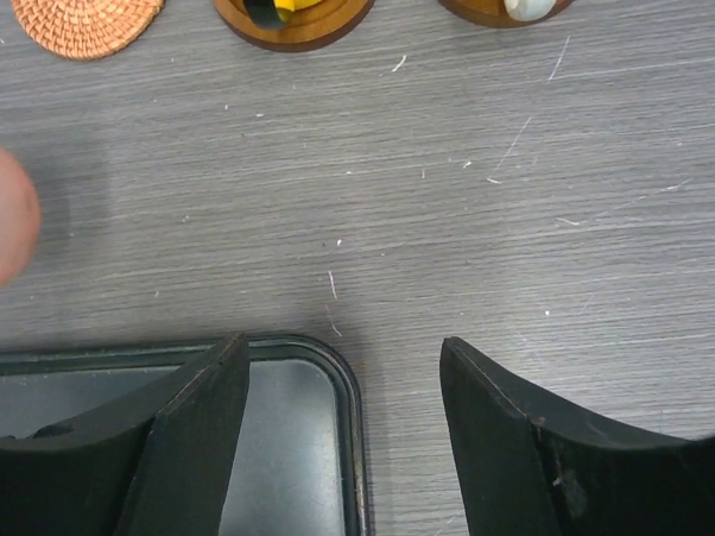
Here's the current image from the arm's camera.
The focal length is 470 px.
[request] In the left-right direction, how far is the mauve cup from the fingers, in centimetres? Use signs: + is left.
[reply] 15.6
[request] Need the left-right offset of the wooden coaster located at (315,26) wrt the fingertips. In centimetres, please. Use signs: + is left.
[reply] 1.8
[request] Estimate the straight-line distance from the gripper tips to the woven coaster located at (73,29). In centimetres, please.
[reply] 28.0
